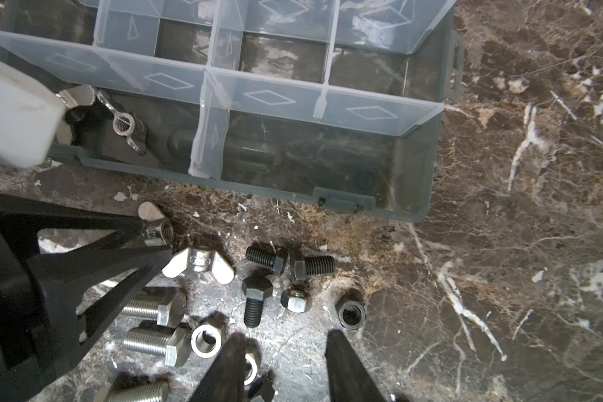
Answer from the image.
**Question:** If I widen the canvas only on the side opposite where the marble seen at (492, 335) lies relative to the gripper, do I extend the right or left edge?
**Answer:** left

**Question:** Of the marble or the black bolt seen at (271, 260), which one would someone be wrong to call the one on the right in this photo?
**Answer:** the black bolt

**Question:** Which of the marble or the black bolt seen at (271, 260) would a wiper moving upward from the image's bottom border reach sooner?
**Answer:** the marble

